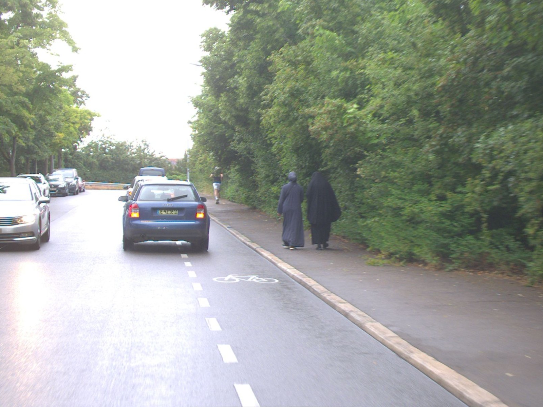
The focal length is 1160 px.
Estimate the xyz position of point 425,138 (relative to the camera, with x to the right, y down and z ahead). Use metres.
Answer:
(2.66, -1.12, 20.09)

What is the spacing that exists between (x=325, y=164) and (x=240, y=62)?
398 inches

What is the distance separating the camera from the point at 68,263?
1936 cm

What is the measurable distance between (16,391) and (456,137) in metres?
12.2

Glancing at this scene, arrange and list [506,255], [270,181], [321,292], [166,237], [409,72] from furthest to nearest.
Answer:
[270,181] → [166,237] → [409,72] → [506,255] → [321,292]

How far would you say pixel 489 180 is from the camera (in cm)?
1834

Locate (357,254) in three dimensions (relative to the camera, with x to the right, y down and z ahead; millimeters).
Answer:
(1609, 949, 21866)

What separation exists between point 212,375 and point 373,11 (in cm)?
1614

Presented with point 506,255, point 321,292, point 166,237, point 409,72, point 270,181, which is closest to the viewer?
point 321,292

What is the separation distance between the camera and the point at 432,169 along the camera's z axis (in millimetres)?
19535

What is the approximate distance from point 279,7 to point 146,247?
9598mm

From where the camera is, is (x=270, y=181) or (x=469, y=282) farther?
(x=270, y=181)

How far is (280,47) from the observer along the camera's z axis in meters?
30.5

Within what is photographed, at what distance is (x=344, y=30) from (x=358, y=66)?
111 inches

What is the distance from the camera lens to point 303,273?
17760mm

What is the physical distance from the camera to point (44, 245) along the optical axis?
941 inches

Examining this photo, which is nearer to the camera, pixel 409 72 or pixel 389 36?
pixel 409 72

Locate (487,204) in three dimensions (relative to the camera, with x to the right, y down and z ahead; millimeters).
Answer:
(3445, 10, 18536)

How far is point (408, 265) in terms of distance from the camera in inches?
757

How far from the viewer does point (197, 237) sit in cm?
2226

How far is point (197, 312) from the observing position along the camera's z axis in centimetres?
1313

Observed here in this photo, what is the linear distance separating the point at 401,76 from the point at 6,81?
32682 millimetres
